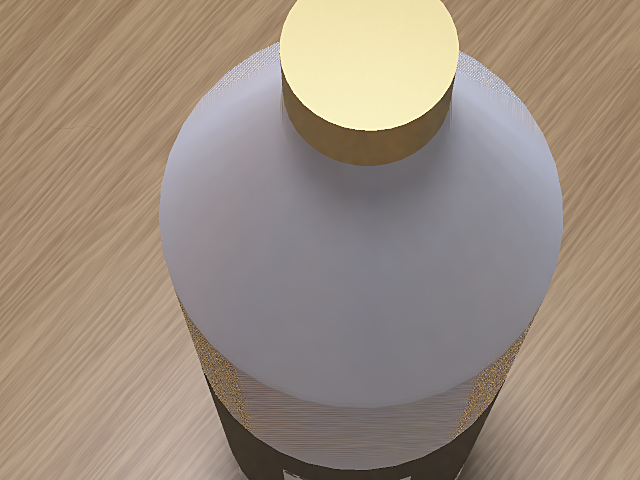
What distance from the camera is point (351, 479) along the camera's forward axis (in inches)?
15.53

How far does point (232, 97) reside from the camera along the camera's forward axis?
0.302m

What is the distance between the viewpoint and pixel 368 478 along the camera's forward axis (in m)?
0.393

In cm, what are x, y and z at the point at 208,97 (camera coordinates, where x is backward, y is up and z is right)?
(-32.3, 3.1, -2.4)

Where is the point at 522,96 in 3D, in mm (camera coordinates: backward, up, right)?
(-583, 57, 80)

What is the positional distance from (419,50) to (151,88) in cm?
35.0

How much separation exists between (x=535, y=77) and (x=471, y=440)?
0.674 ft

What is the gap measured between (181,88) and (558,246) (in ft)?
0.967

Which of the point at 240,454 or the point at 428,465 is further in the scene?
the point at 240,454

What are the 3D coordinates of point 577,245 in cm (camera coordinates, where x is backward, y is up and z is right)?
(-56.3, -0.2, 9.8)

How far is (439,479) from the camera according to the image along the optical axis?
446 millimetres

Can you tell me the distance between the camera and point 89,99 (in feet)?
1.915

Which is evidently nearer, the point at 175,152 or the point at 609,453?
the point at 175,152

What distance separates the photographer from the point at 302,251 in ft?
0.919

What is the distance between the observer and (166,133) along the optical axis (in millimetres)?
579

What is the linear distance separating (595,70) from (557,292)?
3.70 inches

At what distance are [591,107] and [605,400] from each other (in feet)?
0.385

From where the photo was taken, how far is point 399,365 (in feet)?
0.982

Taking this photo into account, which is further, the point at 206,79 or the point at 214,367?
the point at 206,79

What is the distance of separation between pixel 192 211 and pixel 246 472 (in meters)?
0.194

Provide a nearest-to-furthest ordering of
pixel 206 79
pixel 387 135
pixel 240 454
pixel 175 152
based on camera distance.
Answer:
1. pixel 387 135
2. pixel 175 152
3. pixel 240 454
4. pixel 206 79

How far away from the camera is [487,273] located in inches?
11.58

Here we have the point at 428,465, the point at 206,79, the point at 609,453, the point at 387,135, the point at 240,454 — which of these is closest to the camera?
the point at 387,135
